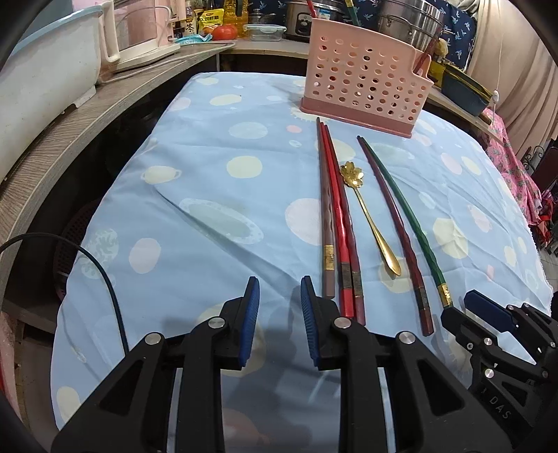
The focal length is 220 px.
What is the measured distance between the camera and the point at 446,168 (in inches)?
9.44

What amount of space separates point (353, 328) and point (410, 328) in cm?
9.1

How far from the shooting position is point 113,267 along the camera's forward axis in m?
0.130

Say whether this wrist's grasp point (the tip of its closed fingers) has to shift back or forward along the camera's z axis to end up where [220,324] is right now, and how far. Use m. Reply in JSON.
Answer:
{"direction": "back", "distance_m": 0.056}

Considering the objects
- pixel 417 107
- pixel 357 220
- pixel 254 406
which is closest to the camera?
pixel 254 406

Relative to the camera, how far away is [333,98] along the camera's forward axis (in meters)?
0.254

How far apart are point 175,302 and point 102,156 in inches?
20.15

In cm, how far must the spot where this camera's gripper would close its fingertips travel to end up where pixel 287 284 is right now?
1.0

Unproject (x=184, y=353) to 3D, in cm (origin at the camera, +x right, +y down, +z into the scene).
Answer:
(-3.5, 4.7, 6.4)

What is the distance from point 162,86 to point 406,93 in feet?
1.371

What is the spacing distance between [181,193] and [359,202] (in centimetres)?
16.0

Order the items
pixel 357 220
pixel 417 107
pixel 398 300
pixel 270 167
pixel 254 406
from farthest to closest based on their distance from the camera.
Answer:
pixel 417 107 > pixel 270 167 > pixel 357 220 > pixel 398 300 > pixel 254 406

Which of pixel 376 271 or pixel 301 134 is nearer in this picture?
pixel 376 271

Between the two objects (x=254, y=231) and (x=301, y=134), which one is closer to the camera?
(x=254, y=231)

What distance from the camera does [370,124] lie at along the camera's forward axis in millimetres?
271

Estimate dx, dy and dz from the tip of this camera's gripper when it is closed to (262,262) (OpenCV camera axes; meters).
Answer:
(-0.011, -0.009, 0.015)

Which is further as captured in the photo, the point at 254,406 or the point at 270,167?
the point at 270,167

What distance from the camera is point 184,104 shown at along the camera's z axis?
0.280 metres

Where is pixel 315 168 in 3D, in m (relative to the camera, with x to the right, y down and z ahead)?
(0.036, -0.057, 0.206)

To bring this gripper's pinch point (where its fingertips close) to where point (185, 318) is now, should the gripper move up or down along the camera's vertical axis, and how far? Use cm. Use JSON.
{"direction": "down", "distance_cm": 2.4}

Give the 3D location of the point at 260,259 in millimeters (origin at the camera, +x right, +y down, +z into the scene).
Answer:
(-13, 23, 146)

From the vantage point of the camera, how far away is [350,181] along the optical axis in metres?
0.196

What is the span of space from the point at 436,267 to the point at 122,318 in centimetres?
25.2

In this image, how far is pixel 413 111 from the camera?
243 mm

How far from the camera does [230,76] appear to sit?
367 mm

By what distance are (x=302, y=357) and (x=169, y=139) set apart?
26.2cm

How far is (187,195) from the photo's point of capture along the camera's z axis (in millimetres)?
174
